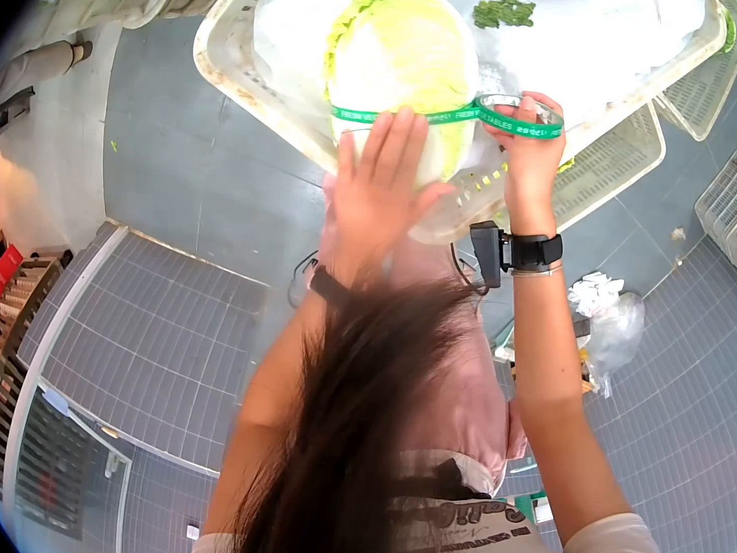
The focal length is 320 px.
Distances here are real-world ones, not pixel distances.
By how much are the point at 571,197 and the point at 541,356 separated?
0.721m

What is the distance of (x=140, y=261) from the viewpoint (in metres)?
1.171

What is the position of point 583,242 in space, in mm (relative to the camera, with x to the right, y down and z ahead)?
(1002, -160, 1219)

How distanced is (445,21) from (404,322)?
23.7 cm

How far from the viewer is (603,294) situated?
139.4 centimetres

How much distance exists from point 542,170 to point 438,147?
0.105 m

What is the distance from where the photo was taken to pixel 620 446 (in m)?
1.285

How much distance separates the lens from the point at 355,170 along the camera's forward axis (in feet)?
0.949

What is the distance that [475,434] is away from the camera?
36.8cm

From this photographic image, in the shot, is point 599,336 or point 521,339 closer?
point 521,339

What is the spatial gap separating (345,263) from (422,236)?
10.8cm

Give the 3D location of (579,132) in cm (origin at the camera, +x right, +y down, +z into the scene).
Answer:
(24.1, -17.3, 28.0)

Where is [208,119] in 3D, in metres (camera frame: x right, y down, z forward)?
(-0.605, -0.558, 0.935)

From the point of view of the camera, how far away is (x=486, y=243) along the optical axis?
309 millimetres

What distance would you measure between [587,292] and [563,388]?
1.470 meters

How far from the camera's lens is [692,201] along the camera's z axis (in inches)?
37.22

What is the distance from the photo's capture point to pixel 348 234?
0.330m

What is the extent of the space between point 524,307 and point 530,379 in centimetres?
7.8

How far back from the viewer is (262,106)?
0.960 feet

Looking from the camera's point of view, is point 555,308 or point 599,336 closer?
point 555,308
